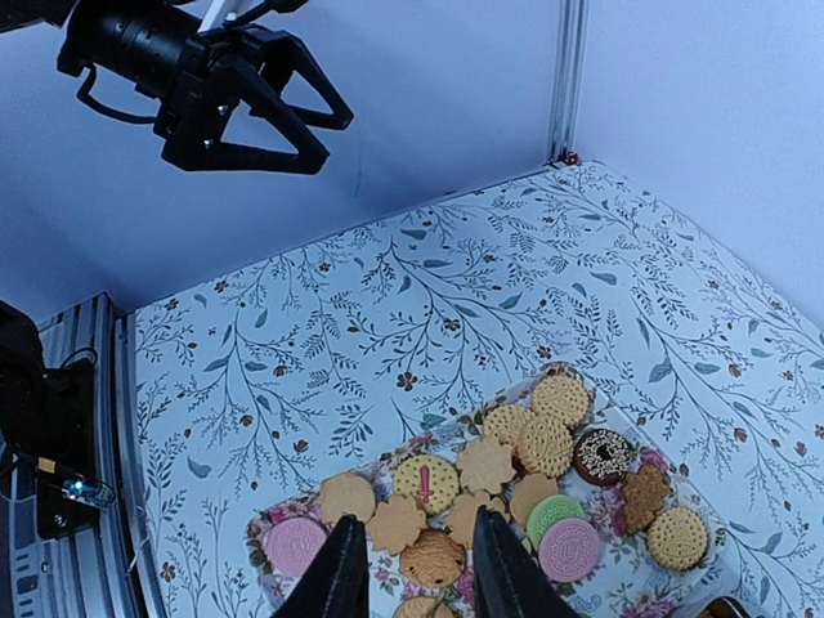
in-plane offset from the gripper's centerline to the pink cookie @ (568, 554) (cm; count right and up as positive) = [9.9, -15.9]
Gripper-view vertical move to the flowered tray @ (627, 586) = down
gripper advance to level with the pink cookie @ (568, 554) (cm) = 8.7
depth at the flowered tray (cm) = 23.1
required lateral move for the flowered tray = right
